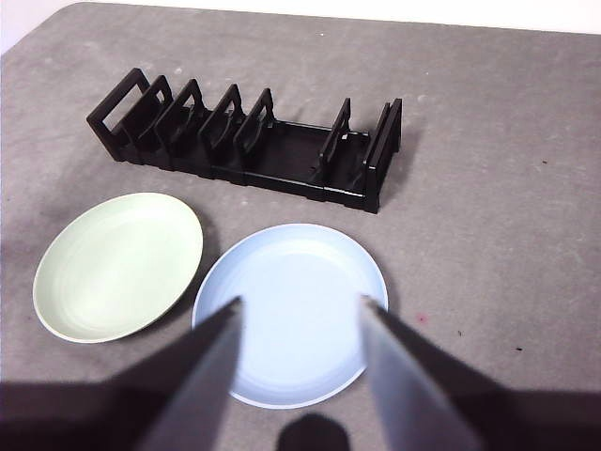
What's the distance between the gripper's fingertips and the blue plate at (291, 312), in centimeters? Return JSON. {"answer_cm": 32.5}
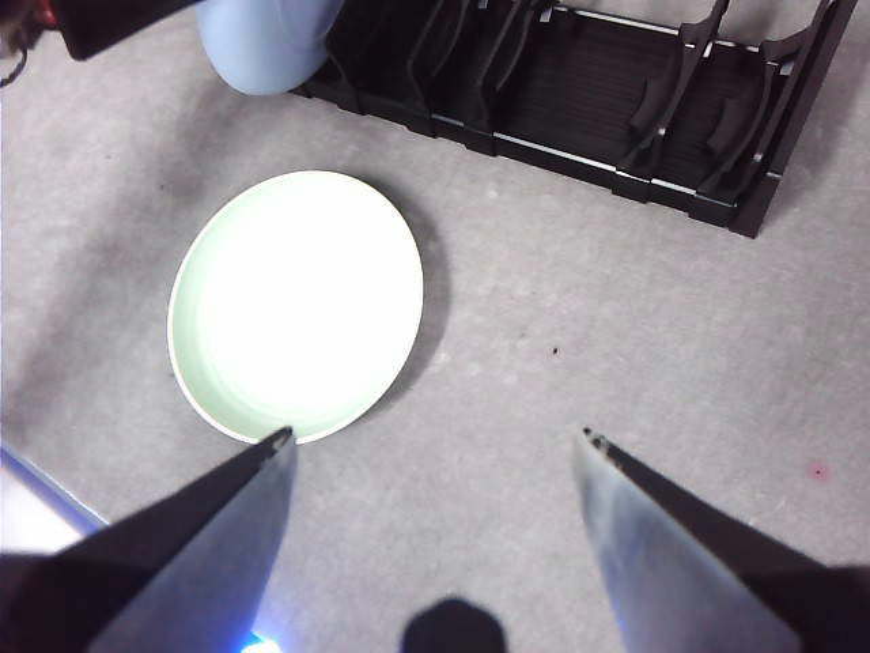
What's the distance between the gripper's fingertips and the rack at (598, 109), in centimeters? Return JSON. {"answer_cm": 34.8}
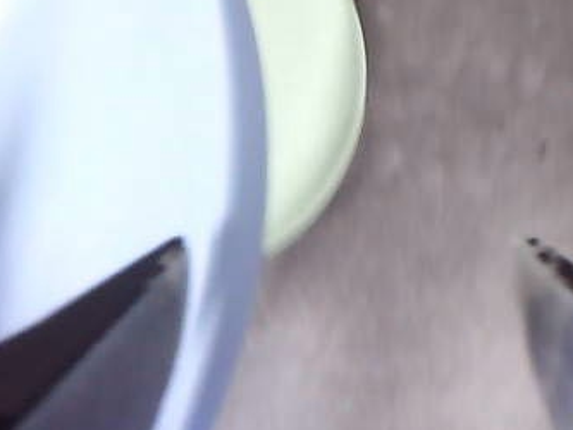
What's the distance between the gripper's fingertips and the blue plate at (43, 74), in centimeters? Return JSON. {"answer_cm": 16.3}
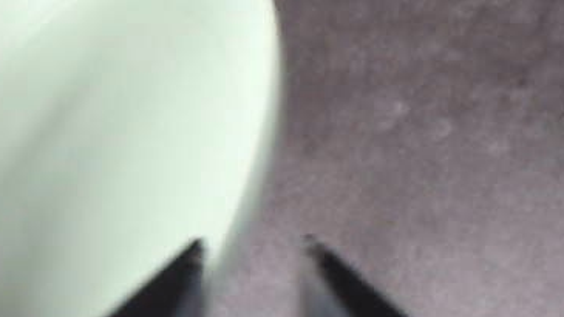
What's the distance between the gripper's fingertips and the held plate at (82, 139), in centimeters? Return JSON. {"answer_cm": 14.5}
